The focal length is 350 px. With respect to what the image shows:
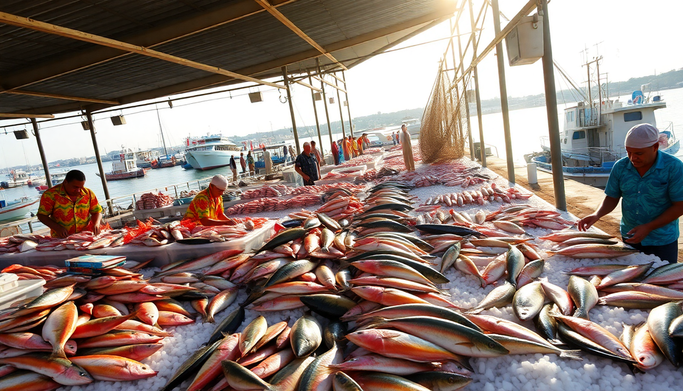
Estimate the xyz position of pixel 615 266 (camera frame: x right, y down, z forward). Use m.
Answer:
(1.98, 0.51, 2.57)

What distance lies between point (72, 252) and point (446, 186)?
6192 millimetres

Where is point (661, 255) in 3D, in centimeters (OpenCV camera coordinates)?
(284, 53, 315)

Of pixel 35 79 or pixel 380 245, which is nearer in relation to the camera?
pixel 380 245

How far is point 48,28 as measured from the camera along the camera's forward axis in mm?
4590

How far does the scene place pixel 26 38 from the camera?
624 centimetres

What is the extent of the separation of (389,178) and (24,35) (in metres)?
7.74

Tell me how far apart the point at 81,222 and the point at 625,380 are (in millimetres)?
5951

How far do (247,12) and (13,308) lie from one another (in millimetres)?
5701

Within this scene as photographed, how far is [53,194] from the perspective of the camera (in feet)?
15.6

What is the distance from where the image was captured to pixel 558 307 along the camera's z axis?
216 centimetres

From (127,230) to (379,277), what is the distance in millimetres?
3764

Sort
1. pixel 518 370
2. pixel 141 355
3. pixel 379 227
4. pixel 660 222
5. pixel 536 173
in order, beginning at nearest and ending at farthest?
pixel 518 370 < pixel 141 355 < pixel 660 222 < pixel 379 227 < pixel 536 173

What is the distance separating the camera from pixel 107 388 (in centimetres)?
194

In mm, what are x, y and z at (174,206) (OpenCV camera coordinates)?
(-4763, 318, 10102)

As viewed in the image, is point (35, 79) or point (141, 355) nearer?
point (141, 355)

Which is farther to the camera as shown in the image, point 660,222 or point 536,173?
point 536,173

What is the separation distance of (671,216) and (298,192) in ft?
20.1

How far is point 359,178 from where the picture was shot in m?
9.21

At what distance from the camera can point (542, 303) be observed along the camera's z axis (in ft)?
7.23

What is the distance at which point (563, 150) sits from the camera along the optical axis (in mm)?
23453

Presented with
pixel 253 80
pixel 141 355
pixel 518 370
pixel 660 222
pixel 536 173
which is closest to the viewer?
pixel 518 370

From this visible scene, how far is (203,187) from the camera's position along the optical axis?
16000 millimetres
